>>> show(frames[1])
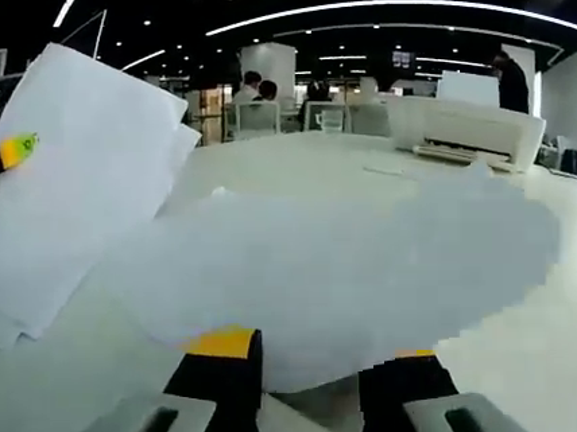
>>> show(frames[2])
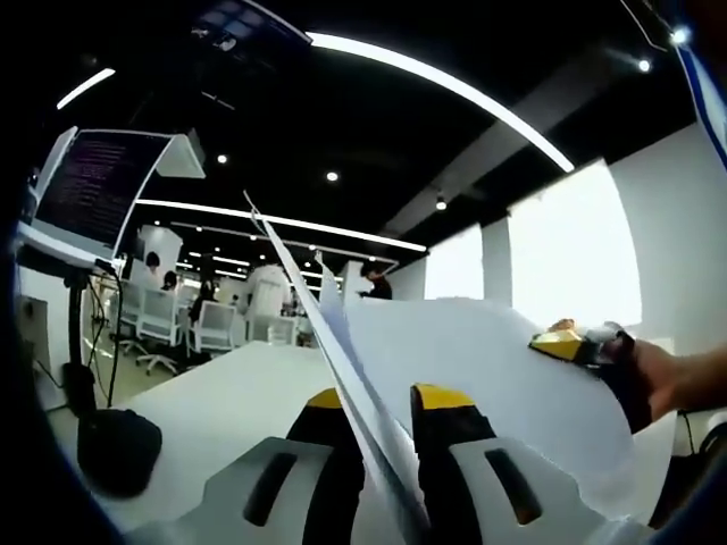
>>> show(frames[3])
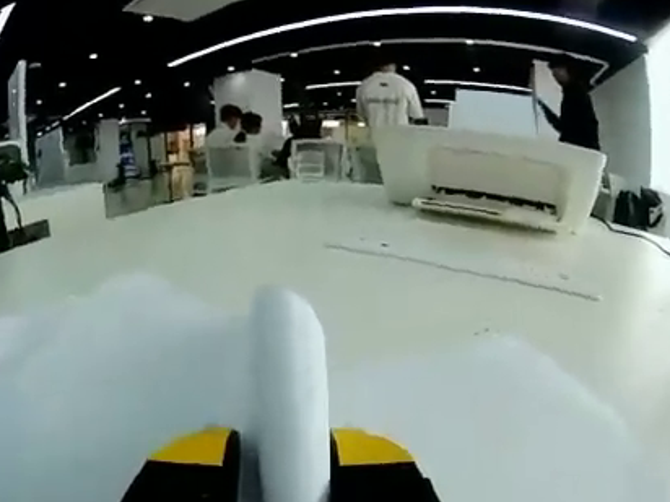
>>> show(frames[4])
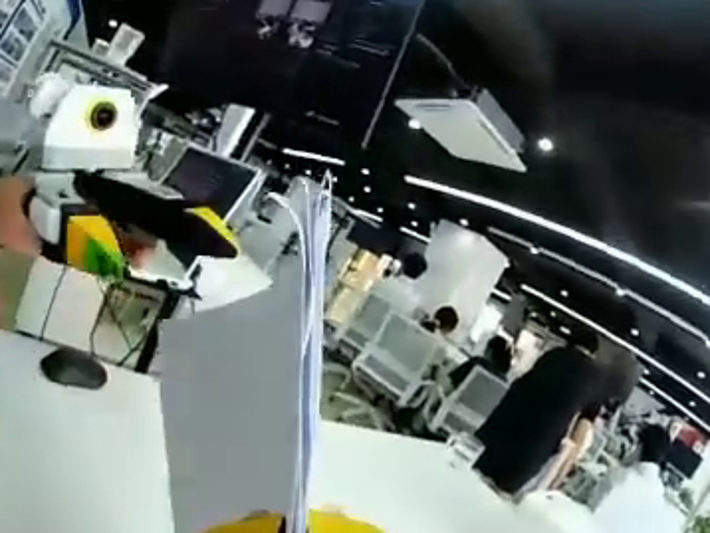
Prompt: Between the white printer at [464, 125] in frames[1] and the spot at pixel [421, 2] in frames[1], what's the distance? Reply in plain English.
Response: My estimate is 3868 mm.

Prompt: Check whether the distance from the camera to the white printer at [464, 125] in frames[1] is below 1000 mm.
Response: yes

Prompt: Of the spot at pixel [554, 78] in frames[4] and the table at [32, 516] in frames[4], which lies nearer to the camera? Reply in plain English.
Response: It looks like the table at [32, 516] in frames[4] is nearer.

